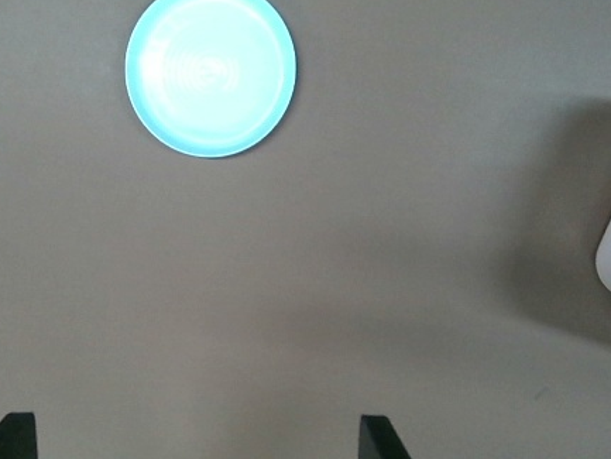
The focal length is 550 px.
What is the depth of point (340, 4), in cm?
58.2
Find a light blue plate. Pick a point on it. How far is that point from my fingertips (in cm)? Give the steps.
Where the fingertips would meet: at (197, 446), depth ≈ 16.4 cm
Light blue plate: at (209, 50), depth ≈ 59.3 cm
Forward = object depth - fingertip depth = 59.3 - 16.4 = 42.9 cm
Right of the fingertips ≈ -1.4 cm
Down from the fingertips ≈ -26.7 cm
Straight-line distance = √(forward² + right² + down²) = √(42.9² + (-1.4)² + (-26.7)²) = 50.5 cm
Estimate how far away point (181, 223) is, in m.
0.64
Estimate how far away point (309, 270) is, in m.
0.64
